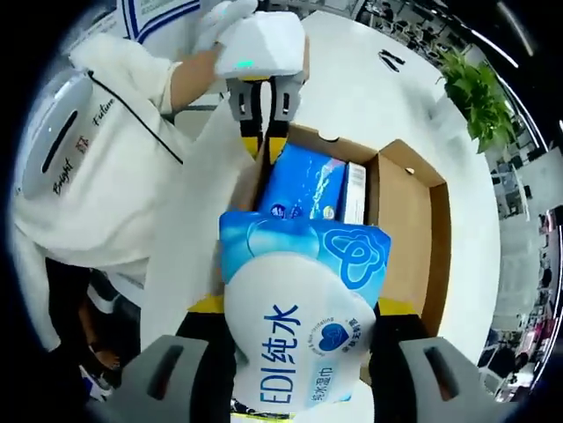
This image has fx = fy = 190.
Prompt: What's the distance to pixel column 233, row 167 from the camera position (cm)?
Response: 28.3 cm

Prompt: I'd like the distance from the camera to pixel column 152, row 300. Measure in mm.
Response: 199 mm

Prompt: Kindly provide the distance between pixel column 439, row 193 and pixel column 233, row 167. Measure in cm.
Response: 36.3 cm

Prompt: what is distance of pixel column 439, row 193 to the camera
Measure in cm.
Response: 26.2 cm

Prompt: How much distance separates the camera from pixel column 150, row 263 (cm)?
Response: 21.4 cm

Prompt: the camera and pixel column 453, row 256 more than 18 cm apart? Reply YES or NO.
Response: YES

